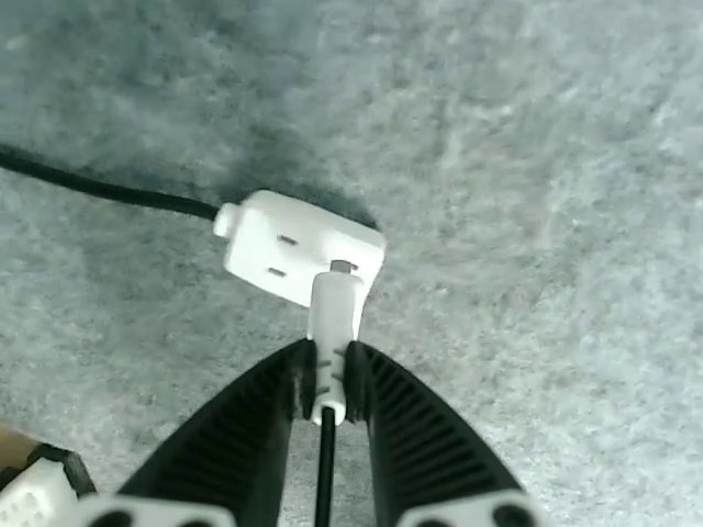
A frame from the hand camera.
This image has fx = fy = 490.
- how far is the point at [611, 222] from the slim white plastic plug at [335, 307] in real life
No need to be exact.
- That's roughly 4 in.
- Distance between the outlet socket at [291, 258] and the point at [581, 167] please
No need to be exact.
- Around 4 in, point to point.
- Given the outlet socket at [291, 258] and the slim white plastic plug at [335, 307], return the one closer to the camera.
- The slim white plastic plug, I think.
- Under 2.9 in from the camera, the point at [581, 167]? Write 1 for yes and 0 for no.
- 0
- Please estimate how far the point at [540, 234] lies from the point at [175, 180]. No need to be exact.
- That's roughly 5 in.
- Camera distance of the point at [540, 234]? No need to be exact.
- About 7 in from the camera.
- Please tell me the depth of the point at [409, 432] as seen from the camera. No need to be exact.
- 4 in.
- whats closer to the camera the point at [285, 99] or the point at [489, 459]
- Pretty sure it's the point at [489, 459].
